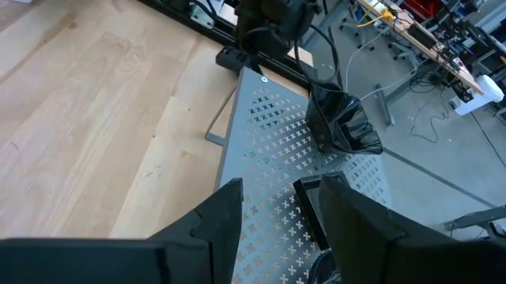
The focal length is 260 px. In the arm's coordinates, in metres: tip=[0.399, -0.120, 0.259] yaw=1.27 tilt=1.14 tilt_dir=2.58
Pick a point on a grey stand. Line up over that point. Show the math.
Grey stand: at (272, 150)
Where the gripper would land: below the picture
Error right in the picture ≈ 0.063 m
Error up in the picture ≈ 0.114 m
Picture right, in the arm's axes = (cos(yaw), sin(yaw)) = (cos(1.27), sin(1.27)) = (0.296, 0.955)
Picture up, in the arm's axes = (-sin(yaw), cos(yaw)) = (-0.955, 0.296)
Move = error right · picture right + error up · picture up = 0.063 · (0.296, 0.955) + 0.114 · (-0.955, 0.296) = (-0.090, 0.094) m
Target = tip + move = (0.399, -0.120) + (-0.090, 0.094) = (0.309, -0.026) m
Distance to move = √((-0.090)² + 0.094²) = 0.130 m
Lined up before the move (within 0.02 m)? 0.130 ≥ 0.02, so no
